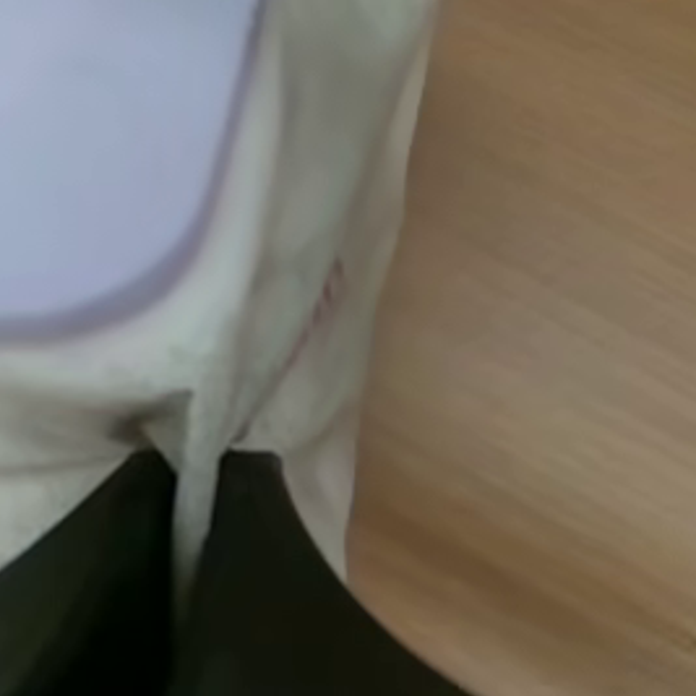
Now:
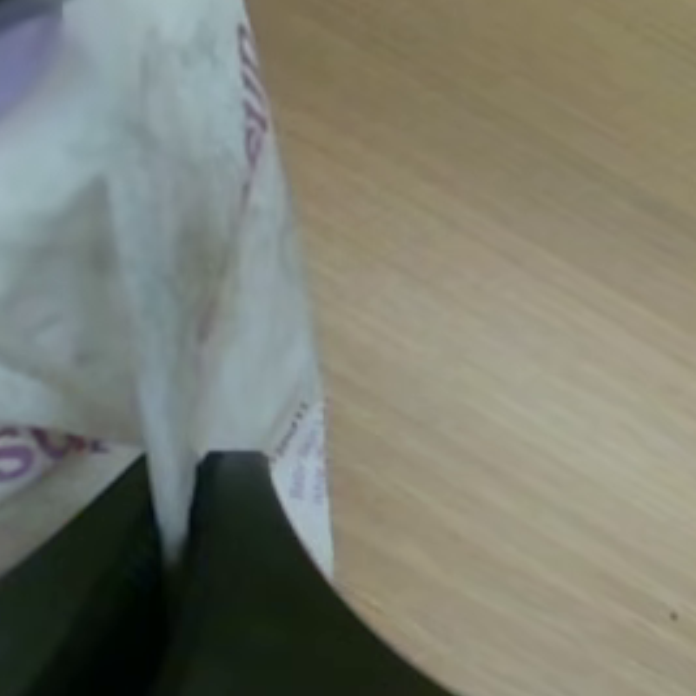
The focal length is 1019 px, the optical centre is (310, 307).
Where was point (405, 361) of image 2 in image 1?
[449, 413]
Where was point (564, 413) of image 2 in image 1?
[596, 457]
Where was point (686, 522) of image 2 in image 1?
out of view
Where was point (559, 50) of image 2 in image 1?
[591, 114]
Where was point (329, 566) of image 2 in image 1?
[382, 600]
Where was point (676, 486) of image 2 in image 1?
out of view
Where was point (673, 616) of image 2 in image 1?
out of view
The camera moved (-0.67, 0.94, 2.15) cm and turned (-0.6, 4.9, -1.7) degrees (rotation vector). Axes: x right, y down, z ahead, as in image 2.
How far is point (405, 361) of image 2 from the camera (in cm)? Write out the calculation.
Match in image 1: (449, 413)
Lens distortion: small
Corrected for the turn = (449, 413) rotated by (0.6, -4.9, 1.7) degrees = (358, 404)
Disparity in x = 358 - 405 = -47 px
Pixels from centre = 358 - 310 = 48 px
Depth = (focal length * move right - pixels from centre * move ahead) / disparity = (1019 * (-0.67) - 48 * 2.15) / (-47) = (-682.73 - 103.2) / (-47) = -785.93 / (-47) = 16.7 cm
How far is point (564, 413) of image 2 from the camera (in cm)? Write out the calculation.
Match in image 1: (596, 457)
Lens distortion: small
Corrected for the turn = (596, 457) rotated by (0.6, -4.9, 1.7) degrees = (499, 450)
Disparity in x = 499 - 564 = -65 px
Pixels from centre = 499 - 310 = 189 px
Depth = (focal length * move right - pixels from centre * move ahead) / disparity = (1019 * (-0.67) - 189 * 2.15) / (-65) = (-682.73 - 406.35) / (-65) = -1089.08 / (-65) = 16.8 cm
